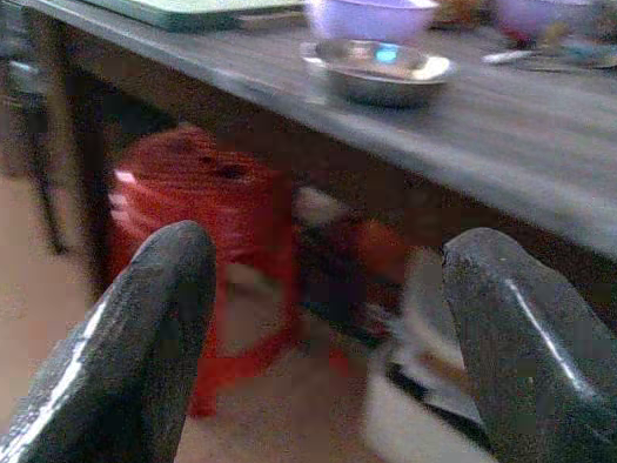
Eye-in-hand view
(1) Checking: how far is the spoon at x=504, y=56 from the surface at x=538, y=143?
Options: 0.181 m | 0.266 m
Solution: 0.266 m
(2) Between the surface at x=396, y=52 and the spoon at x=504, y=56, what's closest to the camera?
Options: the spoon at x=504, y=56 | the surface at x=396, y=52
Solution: the surface at x=396, y=52
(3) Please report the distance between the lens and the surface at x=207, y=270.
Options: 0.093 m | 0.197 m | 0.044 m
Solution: 0.093 m
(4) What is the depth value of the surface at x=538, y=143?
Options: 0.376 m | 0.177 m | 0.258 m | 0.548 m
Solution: 0.376 m
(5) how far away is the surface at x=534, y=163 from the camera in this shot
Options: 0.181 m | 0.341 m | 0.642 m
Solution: 0.341 m
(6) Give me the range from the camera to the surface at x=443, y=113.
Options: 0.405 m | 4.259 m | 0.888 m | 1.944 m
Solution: 0.405 m
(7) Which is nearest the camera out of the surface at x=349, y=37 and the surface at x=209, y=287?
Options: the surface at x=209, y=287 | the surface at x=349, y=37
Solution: the surface at x=209, y=287
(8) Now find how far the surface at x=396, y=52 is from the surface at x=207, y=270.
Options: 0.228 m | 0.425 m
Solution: 0.425 m
